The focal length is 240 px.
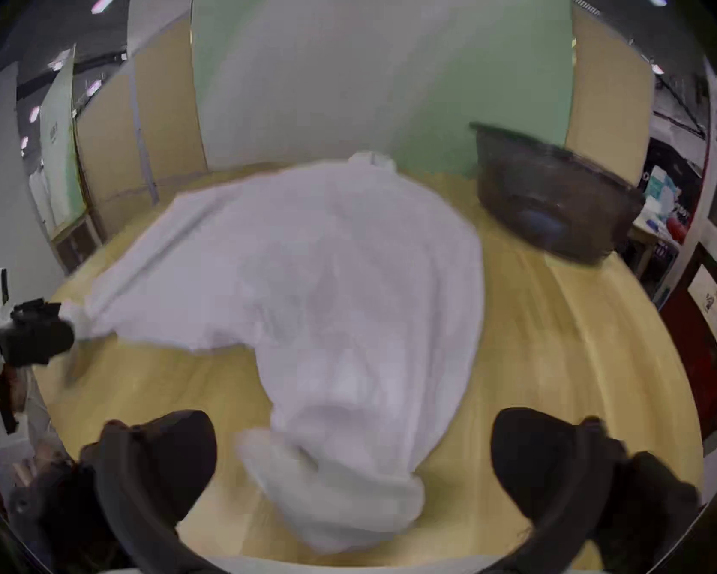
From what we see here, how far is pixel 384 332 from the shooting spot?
0.195 meters

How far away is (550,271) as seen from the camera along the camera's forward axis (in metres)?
0.274

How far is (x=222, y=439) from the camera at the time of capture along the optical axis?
13.0 cm

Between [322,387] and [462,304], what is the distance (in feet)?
0.494

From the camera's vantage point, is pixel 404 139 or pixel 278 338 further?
pixel 404 139

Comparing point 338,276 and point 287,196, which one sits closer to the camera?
point 338,276

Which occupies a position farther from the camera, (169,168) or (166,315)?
(169,168)

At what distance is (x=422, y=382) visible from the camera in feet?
0.515

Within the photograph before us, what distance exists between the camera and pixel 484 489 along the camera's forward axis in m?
0.105

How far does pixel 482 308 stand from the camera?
22.0cm

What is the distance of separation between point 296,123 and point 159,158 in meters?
0.673

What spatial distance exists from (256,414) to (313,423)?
0.046 m

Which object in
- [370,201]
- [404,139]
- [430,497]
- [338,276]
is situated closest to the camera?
[430,497]

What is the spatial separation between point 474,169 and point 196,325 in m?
0.694

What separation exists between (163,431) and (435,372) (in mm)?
167

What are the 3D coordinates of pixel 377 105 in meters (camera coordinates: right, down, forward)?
(0.052, -0.468, 0.519)

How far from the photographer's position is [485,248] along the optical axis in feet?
1.006

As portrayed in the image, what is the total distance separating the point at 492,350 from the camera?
7.38 inches

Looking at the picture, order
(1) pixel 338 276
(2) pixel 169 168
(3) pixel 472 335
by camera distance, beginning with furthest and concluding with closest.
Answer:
(2) pixel 169 168 > (1) pixel 338 276 > (3) pixel 472 335

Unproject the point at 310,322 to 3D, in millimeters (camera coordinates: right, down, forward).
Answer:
(-41, 31, 206)

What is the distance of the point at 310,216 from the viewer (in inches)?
13.76

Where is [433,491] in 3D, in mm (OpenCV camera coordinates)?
(47, 124, 109)

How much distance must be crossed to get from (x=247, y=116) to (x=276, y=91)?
0.124 meters
